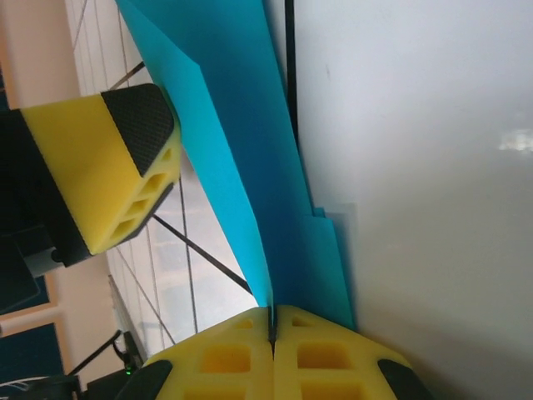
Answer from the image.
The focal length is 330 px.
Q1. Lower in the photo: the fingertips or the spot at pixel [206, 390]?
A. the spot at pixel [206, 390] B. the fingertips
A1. A

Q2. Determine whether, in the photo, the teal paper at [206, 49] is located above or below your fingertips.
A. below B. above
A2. B

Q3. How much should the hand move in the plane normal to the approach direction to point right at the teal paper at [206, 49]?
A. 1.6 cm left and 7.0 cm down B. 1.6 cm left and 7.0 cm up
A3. B

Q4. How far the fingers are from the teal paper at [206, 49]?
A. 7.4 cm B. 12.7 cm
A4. A

